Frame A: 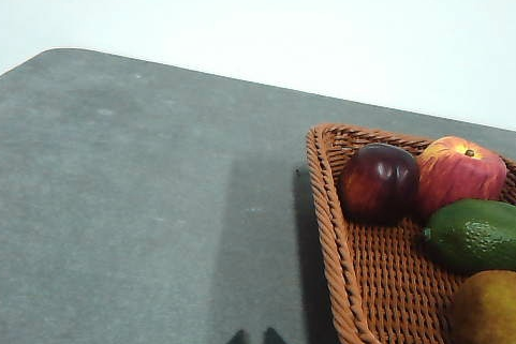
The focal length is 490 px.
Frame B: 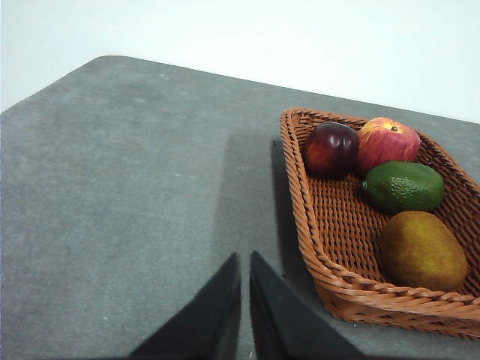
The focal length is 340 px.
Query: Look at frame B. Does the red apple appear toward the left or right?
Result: Right
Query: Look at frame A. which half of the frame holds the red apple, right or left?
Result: Right
